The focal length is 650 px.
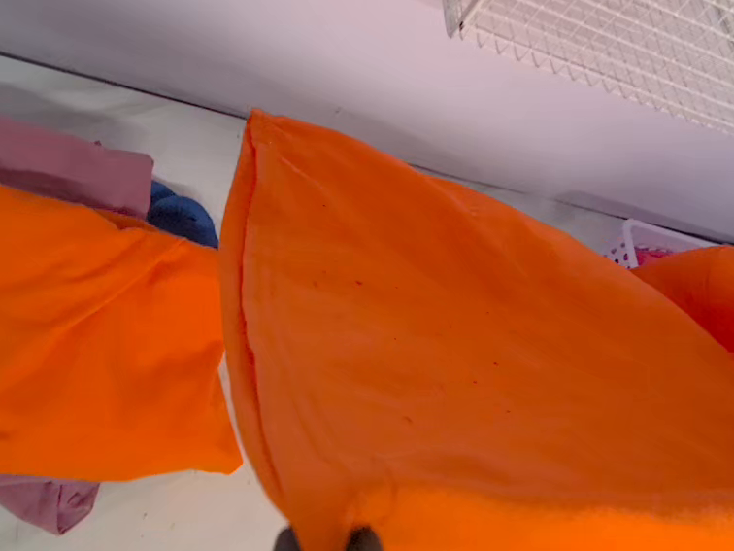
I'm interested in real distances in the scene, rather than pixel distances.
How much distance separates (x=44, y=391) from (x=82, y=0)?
0.304m

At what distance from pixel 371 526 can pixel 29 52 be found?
0.592 metres

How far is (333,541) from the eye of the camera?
0.304 ft

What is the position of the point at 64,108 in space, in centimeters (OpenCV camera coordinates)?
(-27.3, -14.1, 56.5)

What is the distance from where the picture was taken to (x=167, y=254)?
0.472m

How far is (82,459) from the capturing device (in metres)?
0.411

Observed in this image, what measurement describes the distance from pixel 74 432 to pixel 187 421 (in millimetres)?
78

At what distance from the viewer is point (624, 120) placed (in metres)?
0.678

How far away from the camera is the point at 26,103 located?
55.1cm

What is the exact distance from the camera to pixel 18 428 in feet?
1.288

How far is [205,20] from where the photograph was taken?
21.23 inches

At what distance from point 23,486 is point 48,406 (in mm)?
72

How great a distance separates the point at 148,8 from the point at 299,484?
512 mm

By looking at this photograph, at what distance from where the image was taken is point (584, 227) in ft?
2.666

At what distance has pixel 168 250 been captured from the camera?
47.2 centimetres

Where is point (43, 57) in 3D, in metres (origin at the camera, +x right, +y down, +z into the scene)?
(-0.297, -0.187, 0.569)

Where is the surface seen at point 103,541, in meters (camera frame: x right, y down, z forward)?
(-0.182, 0.168, 0.464)
